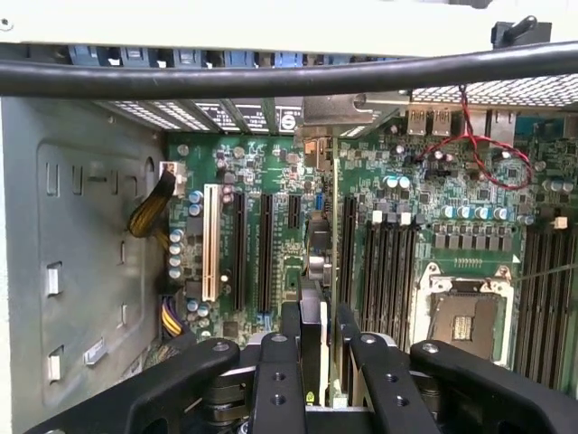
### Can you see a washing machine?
Nope

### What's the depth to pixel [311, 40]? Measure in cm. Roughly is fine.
Around 11 cm

